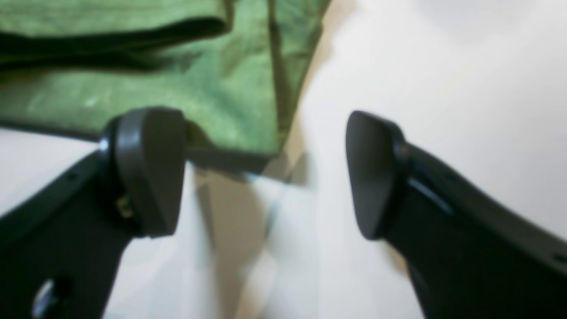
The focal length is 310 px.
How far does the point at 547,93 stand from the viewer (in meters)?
0.157

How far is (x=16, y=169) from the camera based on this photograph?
112 mm

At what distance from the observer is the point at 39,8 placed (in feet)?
0.309

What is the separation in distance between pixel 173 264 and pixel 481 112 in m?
0.156

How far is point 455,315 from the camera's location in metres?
0.066

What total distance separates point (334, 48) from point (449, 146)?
7.0 centimetres

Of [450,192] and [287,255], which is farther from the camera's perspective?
[287,255]

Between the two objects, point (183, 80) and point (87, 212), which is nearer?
point (87, 212)

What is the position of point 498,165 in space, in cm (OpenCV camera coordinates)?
(10.3, 0.3, 15.2)

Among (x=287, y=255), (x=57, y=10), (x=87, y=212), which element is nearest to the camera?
(x=87, y=212)

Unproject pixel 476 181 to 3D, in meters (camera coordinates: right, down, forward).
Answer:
(0.091, 0.010, 0.150)

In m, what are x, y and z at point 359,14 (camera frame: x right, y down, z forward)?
(0.034, -0.065, 0.138)

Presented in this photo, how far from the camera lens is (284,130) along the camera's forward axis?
12.5 centimetres

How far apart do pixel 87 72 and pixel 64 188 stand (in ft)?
0.222

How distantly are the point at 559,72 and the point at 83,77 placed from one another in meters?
0.220

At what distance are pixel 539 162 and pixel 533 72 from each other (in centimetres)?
4.4

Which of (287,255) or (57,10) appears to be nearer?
(57,10)

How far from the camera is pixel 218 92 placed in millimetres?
112

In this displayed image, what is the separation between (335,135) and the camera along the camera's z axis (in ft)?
0.447

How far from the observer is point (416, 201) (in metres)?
0.074

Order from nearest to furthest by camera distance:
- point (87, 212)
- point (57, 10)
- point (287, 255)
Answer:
1. point (87, 212)
2. point (57, 10)
3. point (287, 255)

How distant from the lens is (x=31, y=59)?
10.5 centimetres

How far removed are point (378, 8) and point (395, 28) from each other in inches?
0.47
